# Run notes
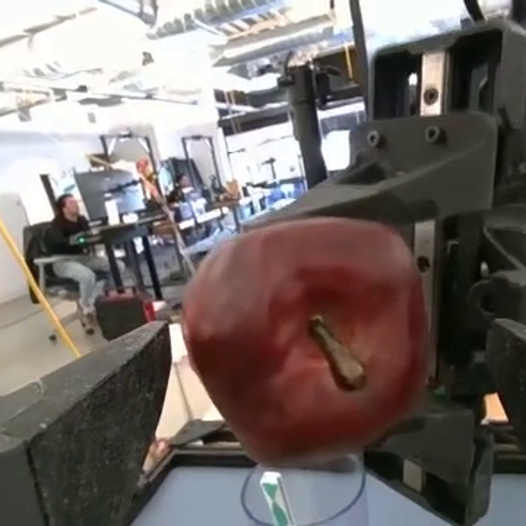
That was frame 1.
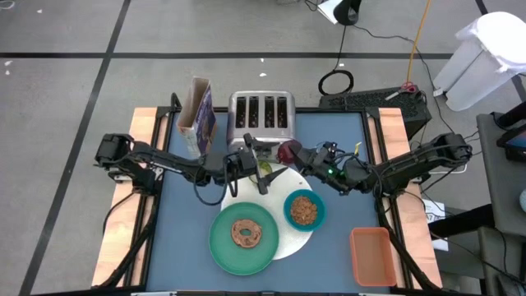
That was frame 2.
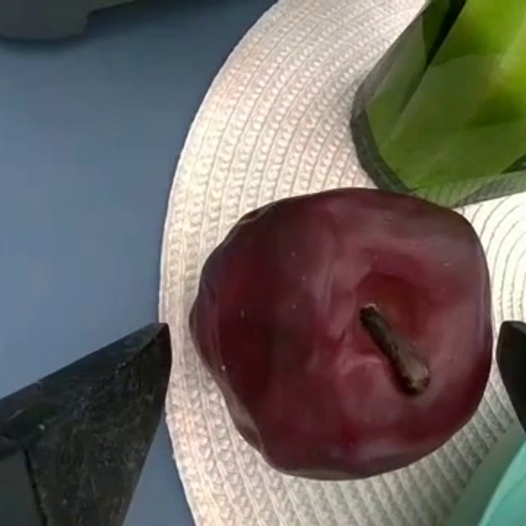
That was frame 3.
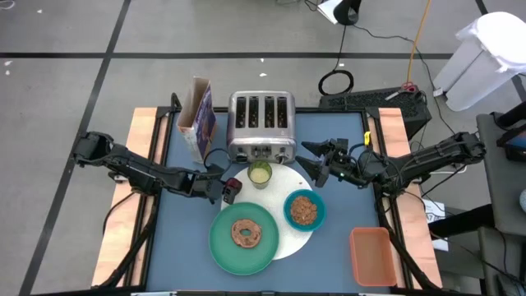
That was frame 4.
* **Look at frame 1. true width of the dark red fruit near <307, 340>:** 2.1 inches
